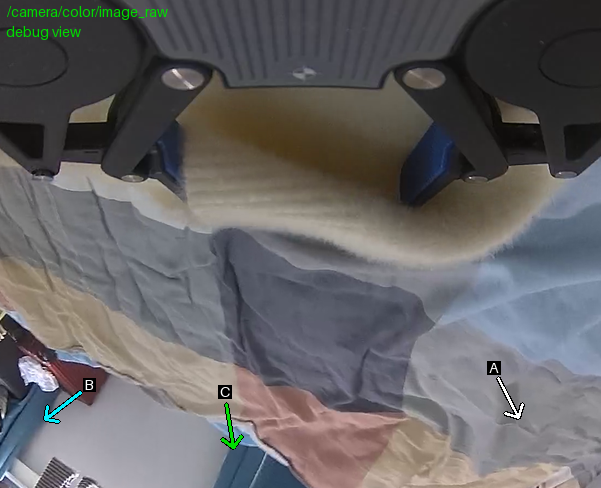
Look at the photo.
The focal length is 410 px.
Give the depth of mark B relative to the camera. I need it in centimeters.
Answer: About 187.7 centimetres
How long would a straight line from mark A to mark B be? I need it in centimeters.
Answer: About 246.0 centimetres
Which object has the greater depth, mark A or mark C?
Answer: Mark C
